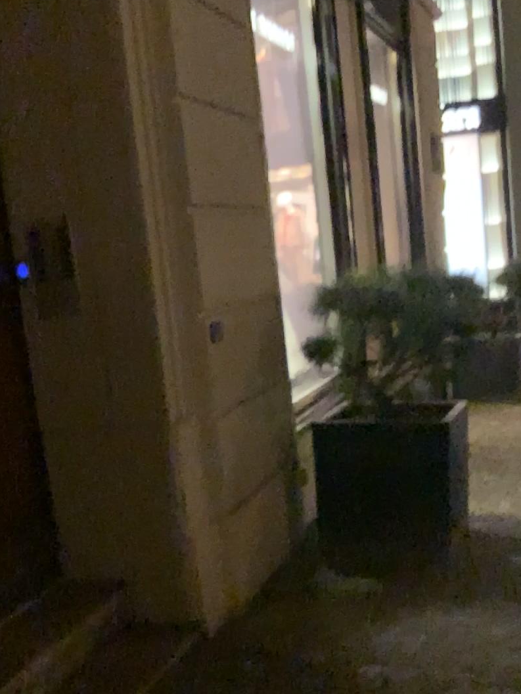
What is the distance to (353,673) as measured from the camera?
3236mm

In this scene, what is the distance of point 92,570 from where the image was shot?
12.4 feet

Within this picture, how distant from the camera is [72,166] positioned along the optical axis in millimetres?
3658

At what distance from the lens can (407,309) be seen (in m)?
4.76

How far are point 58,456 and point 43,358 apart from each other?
0.36m

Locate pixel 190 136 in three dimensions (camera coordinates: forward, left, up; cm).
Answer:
(400, 26, 78)

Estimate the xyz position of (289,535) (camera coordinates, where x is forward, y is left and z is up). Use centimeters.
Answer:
(465, -13, -84)

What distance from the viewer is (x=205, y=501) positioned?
12.5 feet

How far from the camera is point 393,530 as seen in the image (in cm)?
461

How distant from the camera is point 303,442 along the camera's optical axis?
468 centimetres

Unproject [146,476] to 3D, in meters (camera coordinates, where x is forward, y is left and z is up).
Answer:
(3.72, 0.41, -0.46)

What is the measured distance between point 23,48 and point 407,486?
2.33 metres

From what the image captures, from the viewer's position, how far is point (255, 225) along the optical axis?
4.69 m

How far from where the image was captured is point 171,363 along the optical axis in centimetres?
376
